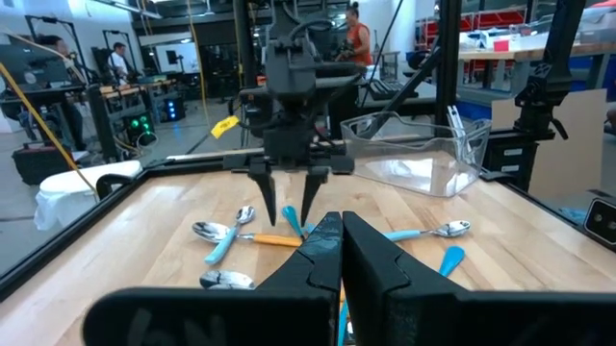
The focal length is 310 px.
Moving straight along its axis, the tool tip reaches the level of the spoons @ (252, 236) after 11.7 inches.
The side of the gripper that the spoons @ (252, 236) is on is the left.
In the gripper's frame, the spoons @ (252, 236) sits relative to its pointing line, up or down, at 7.1 inches down.
